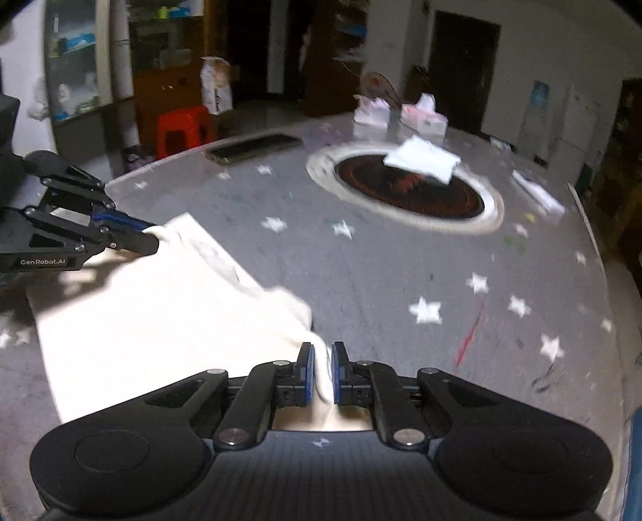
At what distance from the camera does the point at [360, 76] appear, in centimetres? Approximately 342.9 cm.
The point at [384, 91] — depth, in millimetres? The depth is 3403 mm.
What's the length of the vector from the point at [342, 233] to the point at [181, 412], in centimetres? It comes to 24.4 cm.
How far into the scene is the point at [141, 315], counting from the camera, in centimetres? It's 17.0 cm away.
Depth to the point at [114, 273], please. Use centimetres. 19.3 cm or so.
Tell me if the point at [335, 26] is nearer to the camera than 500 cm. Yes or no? Yes.
